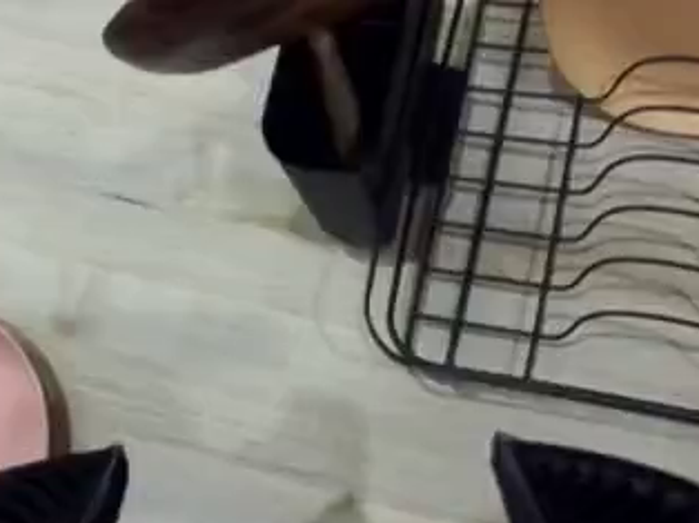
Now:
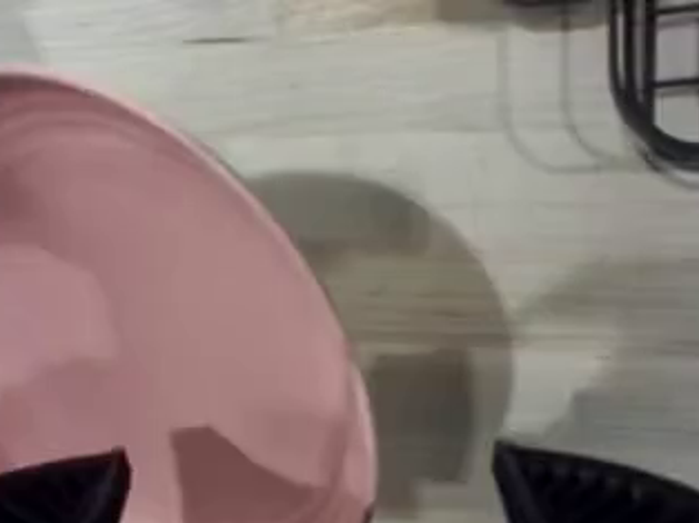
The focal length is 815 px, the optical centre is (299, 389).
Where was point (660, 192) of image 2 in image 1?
[412, 390]
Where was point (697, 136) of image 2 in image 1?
[442, 359]
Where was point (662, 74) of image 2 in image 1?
[428, 310]
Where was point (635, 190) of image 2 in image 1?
[395, 384]
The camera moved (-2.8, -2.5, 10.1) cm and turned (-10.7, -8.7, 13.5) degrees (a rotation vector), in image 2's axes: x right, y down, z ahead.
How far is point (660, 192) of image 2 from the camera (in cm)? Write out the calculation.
In image 1: (412, 390)
Lens distortion: small
With the camera's turn undone = (412, 390) rotated by (10.7, 8.7, -13.5) degrees = (523, 191)
Parallax in x = 523 − 660 = -137 px
Pixels from centre = 523 − 299 = 224 px
Depth = (focal length × move right − pixels from centre × move ahead) / parallax = (815 × (-2.8) − 224 × 10.1) / (-137) = (-2282 − 2262.4) / (-137) = -4544.4 / (-137) = 33.2 cm
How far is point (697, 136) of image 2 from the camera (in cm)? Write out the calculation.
In image 1: (442, 359)
Lens distortion: small
With the camera's turn undone = (442, 359) rotated by (10.7, 8.7, -13.5) degrees = (549, 150)
Parallax in x = 549 − 697 = -148 px
Pixels from centre = 549 − 299 = 250 px
Depth = (focal length × move right − pixels from centre × move ahead) / parallax = (815 × (-2.8) − 250 × 10.1) / (-148) = (-2282 − 2525) / (-148) = -4807 / (-148) = 32.5 cm
